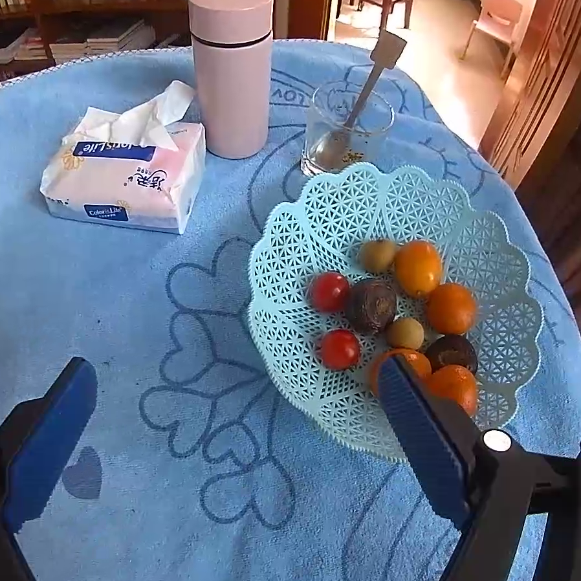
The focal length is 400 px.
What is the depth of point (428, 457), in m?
0.076
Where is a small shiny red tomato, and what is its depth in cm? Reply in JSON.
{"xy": [339, 348], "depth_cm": 25.1}
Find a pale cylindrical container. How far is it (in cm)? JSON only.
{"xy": [231, 12], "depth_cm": 23.9}
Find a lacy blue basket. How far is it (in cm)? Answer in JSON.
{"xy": [314, 234], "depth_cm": 29.4}
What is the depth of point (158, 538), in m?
0.202
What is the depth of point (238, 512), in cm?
21.3
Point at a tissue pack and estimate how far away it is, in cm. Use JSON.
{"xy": [120, 184], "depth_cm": 29.3}
